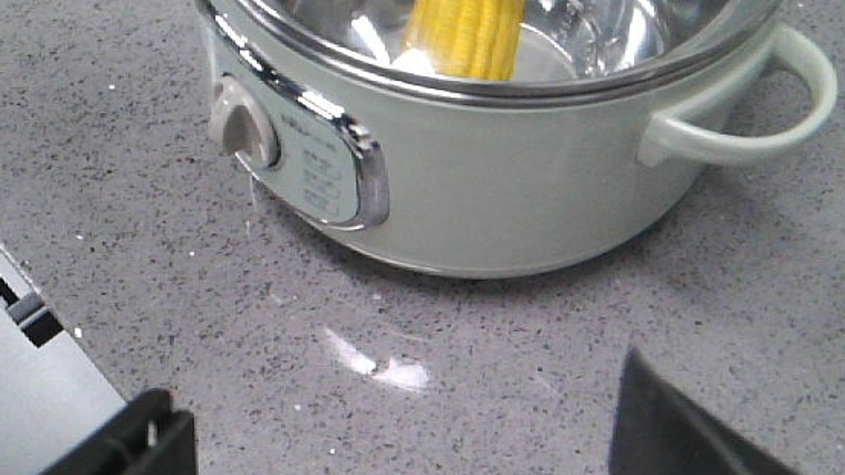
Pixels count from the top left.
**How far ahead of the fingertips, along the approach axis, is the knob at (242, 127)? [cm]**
Approx. 19.3 centimeters

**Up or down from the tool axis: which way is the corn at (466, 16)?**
Up

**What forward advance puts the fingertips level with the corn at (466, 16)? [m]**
Approx. 0.233 meters

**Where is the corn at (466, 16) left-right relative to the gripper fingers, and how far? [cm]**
3.0 centimeters to the right

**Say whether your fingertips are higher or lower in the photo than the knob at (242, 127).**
Lower

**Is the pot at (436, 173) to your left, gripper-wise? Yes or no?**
No

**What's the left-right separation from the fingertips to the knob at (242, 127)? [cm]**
6.1 centimeters to the left

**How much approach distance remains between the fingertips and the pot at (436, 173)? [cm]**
Approx. 15.9 centimeters

